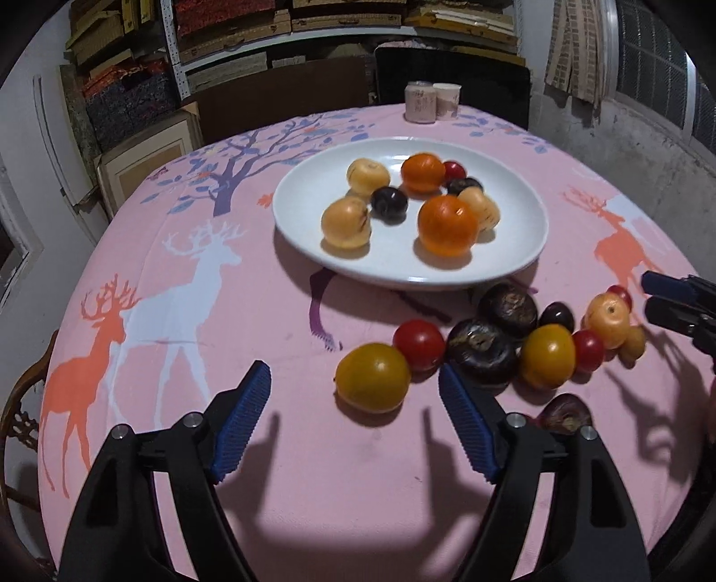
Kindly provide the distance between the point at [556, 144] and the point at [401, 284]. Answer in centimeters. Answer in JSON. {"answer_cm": 181.6}
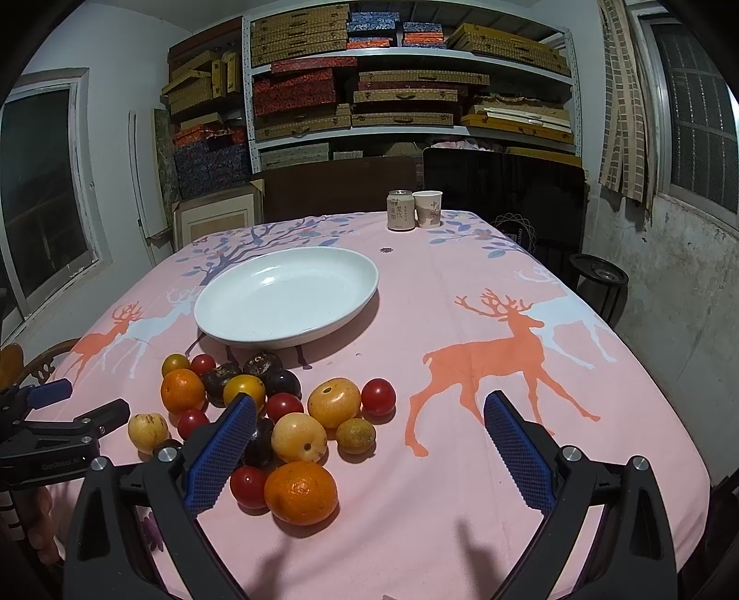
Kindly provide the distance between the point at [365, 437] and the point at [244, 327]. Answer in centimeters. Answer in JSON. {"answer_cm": 22.6}
